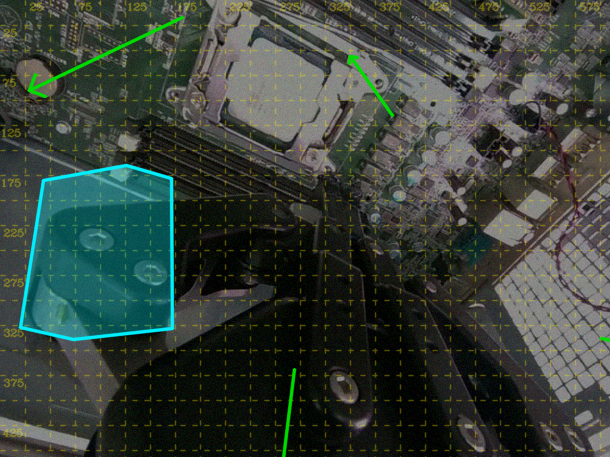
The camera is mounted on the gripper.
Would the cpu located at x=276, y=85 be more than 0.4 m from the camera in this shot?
nope
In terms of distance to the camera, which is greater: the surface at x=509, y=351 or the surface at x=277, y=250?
the surface at x=509, y=351
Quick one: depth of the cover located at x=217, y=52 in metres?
0.186 m
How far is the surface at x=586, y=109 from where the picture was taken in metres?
0.192 m
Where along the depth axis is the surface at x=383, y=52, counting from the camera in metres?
0.188 m
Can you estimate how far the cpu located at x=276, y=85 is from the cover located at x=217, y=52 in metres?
0.033 m
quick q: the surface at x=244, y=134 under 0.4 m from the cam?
yep
